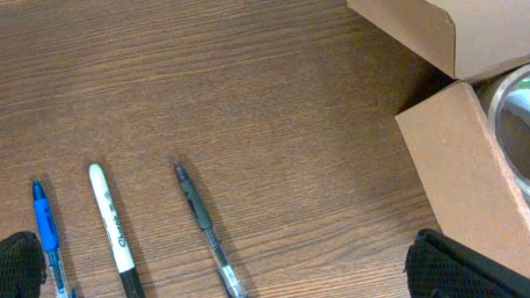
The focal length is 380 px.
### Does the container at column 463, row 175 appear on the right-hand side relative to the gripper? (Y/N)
Y.

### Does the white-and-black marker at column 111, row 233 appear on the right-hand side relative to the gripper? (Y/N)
N.

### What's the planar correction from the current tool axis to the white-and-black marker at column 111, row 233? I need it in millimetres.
92 millimetres to the left, 134 millimetres down.

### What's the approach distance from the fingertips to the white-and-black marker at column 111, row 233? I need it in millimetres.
148 millimetres.

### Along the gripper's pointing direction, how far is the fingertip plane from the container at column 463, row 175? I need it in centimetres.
12.0 centimetres.

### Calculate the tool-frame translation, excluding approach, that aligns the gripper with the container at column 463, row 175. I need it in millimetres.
142 millimetres to the right, 60 millimetres down.

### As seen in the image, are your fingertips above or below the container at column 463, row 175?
Below.

